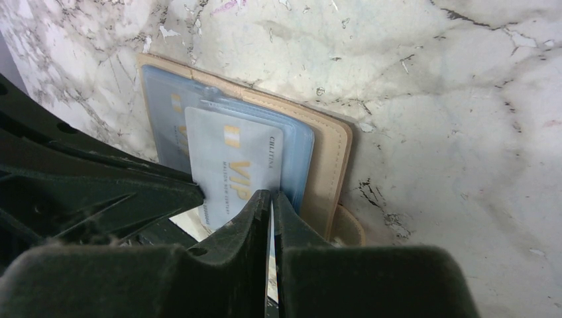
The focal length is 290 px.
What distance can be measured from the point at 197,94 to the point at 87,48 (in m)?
0.17

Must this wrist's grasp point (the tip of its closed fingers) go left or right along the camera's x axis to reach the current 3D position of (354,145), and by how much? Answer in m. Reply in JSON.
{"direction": "right", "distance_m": 0.034}

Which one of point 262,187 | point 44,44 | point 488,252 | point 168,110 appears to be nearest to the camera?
point 488,252

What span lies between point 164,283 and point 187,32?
0.499 ft

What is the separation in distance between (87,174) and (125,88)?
0.12 meters

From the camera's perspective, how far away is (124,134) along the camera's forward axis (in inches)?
10.78

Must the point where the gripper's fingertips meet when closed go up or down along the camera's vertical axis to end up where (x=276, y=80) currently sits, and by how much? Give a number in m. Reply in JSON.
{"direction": "up", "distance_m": 0.054}

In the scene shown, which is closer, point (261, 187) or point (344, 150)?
point (344, 150)

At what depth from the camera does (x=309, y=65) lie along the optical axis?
11.4cm

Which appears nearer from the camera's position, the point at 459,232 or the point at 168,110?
the point at 459,232

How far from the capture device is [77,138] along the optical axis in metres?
0.15

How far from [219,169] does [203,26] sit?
0.07 m

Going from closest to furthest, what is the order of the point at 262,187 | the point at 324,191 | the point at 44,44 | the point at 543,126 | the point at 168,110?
1. the point at 543,126
2. the point at 324,191
3. the point at 262,187
4. the point at 168,110
5. the point at 44,44

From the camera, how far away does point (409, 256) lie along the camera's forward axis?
33mm

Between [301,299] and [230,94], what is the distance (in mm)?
130

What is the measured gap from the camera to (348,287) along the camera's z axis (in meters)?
0.03

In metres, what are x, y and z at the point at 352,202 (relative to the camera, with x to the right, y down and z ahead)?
(0.031, 0.019, 0.127)

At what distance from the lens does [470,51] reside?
0.260 feet

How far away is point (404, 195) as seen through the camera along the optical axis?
11.0 centimetres

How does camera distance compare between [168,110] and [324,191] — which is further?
[168,110]

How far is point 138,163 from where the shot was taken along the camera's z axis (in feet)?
0.53

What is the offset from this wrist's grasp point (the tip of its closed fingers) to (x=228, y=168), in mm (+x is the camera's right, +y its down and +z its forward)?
(-24, -14, 8)

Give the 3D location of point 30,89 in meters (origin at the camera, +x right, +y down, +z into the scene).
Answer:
(-0.418, -0.118, 0.472)

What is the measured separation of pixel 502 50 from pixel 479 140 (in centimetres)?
2.6

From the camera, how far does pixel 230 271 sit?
0.06m

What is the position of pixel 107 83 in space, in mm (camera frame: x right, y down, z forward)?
(-157, -68, 254)

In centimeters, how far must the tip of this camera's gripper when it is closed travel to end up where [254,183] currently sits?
1.2
